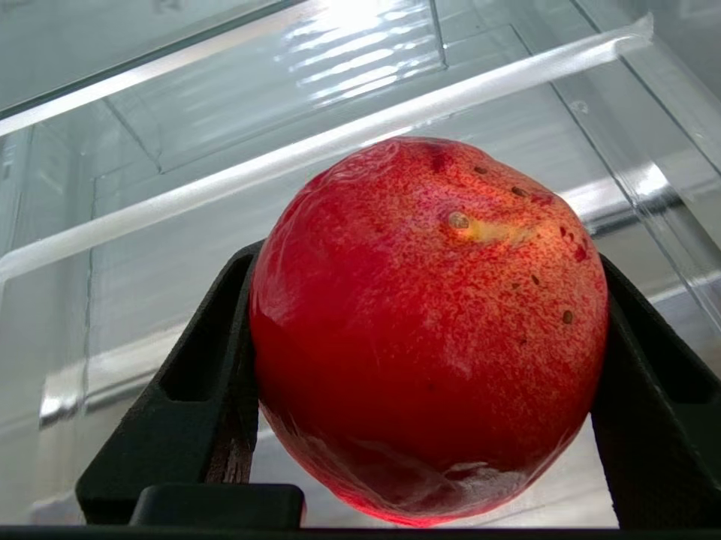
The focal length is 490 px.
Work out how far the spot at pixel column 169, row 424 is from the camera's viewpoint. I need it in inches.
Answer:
about 2.9 in
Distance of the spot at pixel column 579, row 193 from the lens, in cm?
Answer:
about 32.3 cm
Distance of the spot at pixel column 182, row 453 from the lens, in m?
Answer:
about 0.071 m
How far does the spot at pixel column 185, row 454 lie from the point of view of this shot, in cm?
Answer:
about 7.0 cm
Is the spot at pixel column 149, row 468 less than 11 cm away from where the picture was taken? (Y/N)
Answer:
Y
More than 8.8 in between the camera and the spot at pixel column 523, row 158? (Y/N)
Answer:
Y
